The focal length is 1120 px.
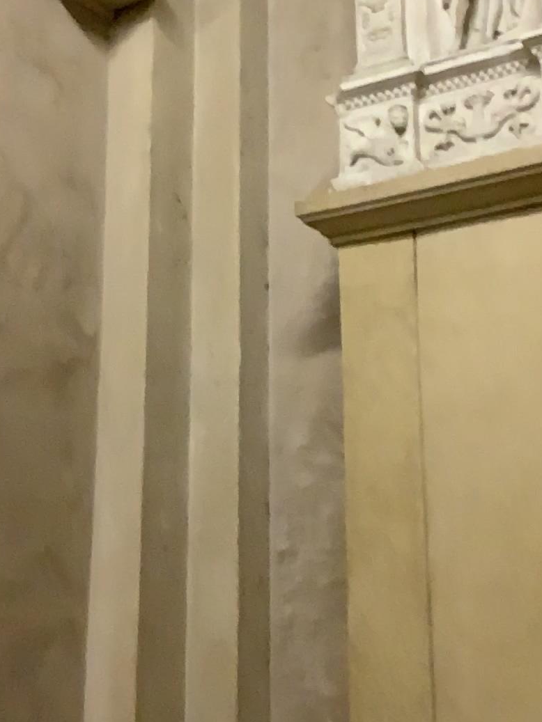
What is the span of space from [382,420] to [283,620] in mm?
692

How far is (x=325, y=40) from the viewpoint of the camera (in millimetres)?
3431

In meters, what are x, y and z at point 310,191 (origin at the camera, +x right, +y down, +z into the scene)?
(0.11, -0.47, 3.07)

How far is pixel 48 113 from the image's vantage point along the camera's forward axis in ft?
10.4

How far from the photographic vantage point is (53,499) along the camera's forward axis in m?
3.00

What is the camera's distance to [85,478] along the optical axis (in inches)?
121

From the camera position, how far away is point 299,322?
128 inches

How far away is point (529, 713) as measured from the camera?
246 centimetres

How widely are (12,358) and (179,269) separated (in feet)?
1.84

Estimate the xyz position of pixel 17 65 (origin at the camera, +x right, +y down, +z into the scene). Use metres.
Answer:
(-0.70, -0.82, 3.07)

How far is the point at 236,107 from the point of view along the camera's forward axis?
3.36m

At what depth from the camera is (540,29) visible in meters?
2.75

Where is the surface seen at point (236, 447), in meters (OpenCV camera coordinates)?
(-0.10, 0.24, 3.16)

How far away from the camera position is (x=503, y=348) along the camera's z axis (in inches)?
104
